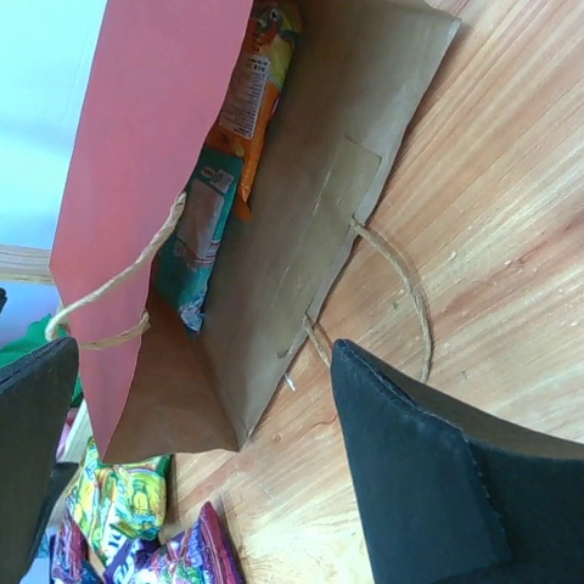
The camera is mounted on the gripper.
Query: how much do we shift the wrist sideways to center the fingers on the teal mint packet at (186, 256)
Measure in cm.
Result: 2.7 cm to the left
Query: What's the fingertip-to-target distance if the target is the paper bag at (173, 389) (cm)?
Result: roughly 25.5 cm
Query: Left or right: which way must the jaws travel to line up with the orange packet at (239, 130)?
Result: right
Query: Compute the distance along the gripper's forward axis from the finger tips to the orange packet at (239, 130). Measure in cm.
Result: roughly 26.5 cm
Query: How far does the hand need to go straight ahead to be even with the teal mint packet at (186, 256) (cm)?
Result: roughly 22.6 cm
